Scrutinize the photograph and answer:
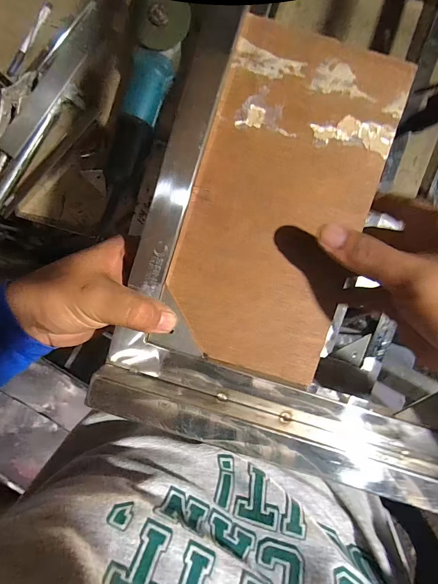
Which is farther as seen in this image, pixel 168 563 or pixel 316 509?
pixel 316 509

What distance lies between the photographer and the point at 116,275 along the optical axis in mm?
254

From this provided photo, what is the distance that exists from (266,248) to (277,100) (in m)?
0.106

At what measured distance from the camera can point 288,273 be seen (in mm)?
247

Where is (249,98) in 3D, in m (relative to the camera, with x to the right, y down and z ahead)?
(0.022, -0.140, 0.235)

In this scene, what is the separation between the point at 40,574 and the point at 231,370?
15.7 cm

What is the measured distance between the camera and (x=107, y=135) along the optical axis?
56.3 centimetres

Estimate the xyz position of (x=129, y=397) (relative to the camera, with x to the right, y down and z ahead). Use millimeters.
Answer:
(-62, 74, 227)

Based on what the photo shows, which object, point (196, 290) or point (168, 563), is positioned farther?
point (196, 290)

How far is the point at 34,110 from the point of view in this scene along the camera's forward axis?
1.805ft

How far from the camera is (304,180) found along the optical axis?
241 mm

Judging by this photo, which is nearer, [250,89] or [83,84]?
[250,89]

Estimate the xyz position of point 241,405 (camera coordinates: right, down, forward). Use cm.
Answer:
(1.8, 8.9, 25.3)

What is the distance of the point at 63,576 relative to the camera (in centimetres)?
13.4

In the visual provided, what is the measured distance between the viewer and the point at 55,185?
581mm

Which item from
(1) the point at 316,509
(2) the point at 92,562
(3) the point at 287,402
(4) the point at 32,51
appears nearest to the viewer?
(2) the point at 92,562

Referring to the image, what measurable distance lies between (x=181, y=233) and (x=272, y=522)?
0.656ft

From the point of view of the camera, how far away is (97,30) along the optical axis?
0.538 metres

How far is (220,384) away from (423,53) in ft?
2.122

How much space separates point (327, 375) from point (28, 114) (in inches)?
24.96

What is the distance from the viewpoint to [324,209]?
0.794 ft

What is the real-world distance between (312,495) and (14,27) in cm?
80.6

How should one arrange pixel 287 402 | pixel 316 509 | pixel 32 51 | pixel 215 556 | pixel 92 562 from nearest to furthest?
pixel 92 562 → pixel 215 556 → pixel 316 509 → pixel 287 402 → pixel 32 51
